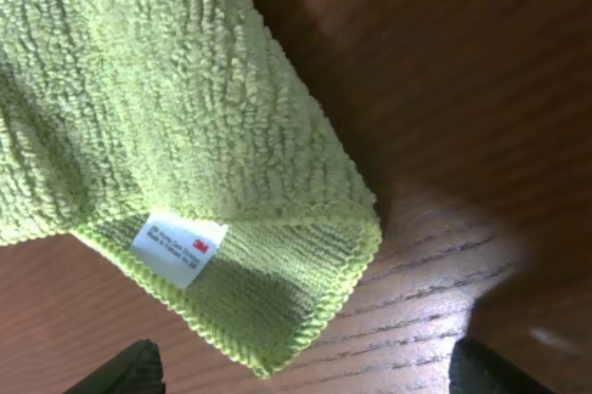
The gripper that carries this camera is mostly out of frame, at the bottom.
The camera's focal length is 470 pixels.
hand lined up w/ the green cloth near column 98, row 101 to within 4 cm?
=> No.
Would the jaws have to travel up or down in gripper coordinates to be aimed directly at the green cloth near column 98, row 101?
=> Up.
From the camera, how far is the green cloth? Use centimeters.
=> 10.4 cm.
